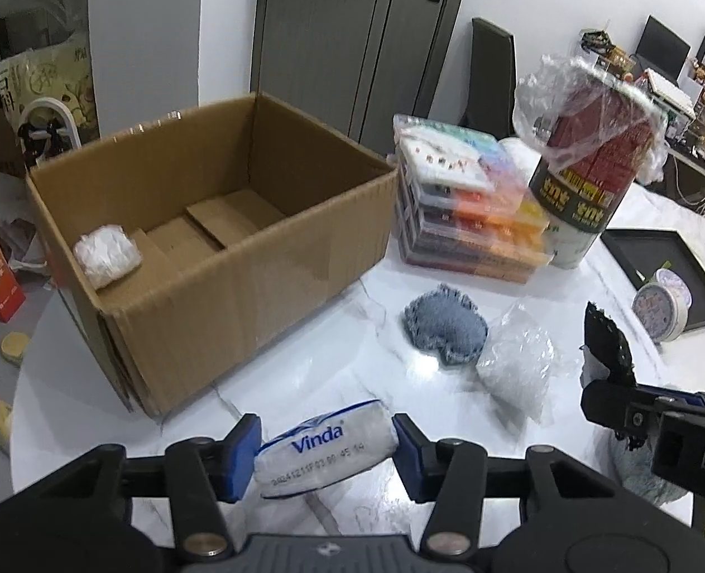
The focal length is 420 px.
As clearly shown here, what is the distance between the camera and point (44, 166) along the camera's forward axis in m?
0.209

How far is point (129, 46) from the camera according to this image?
66.0cm

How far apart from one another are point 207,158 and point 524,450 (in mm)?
331

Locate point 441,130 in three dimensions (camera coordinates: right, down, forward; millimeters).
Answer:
(103, -179, 447)

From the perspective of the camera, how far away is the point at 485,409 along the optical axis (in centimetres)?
26.9

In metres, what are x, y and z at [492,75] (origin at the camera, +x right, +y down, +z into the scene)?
(0.530, -0.804, 1.365)

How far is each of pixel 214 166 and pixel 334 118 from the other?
5.229 ft

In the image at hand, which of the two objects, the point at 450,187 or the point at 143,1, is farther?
the point at 143,1

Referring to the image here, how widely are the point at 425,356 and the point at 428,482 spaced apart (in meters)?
0.196

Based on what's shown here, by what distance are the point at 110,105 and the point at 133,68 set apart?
106mm

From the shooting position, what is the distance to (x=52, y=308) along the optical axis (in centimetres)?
25.4

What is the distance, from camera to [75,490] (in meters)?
0.069

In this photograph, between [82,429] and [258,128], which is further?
[258,128]

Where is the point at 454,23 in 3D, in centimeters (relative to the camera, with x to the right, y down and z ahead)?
(43.4, -110.6, 145.0)

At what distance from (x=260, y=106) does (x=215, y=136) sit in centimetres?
4.6

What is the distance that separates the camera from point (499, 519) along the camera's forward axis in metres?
0.213

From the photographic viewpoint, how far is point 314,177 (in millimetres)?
321

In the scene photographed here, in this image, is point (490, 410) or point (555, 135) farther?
point (555, 135)

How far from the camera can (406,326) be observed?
0.309 meters

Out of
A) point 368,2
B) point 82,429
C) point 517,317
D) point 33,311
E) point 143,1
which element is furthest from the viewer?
point 368,2

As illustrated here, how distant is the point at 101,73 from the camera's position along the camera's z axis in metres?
0.688

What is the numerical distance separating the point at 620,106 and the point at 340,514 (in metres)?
0.382

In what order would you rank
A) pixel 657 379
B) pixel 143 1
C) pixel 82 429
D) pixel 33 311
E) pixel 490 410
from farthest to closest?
pixel 33 311 → pixel 143 1 → pixel 657 379 → pixel 490 410 → pixel 82 429
